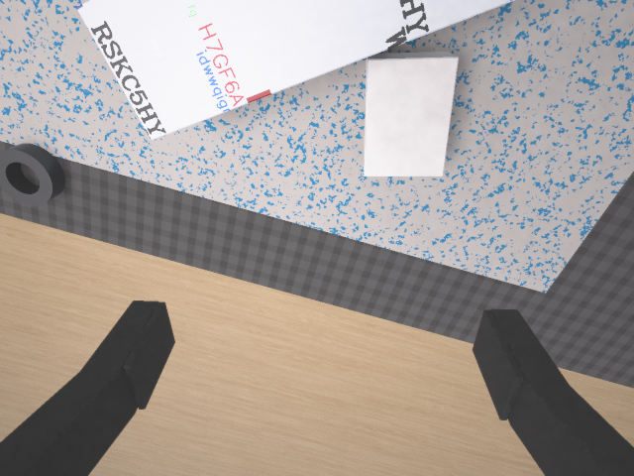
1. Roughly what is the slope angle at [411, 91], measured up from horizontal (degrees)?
about 0°
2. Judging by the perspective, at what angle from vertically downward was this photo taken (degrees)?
about 30°
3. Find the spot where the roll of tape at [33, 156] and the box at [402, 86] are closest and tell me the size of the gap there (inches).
about 11.4 inches
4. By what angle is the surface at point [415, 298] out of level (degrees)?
about 0°
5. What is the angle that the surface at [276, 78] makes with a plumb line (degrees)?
about 90°
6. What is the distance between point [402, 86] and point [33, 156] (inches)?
about 13.0 inches
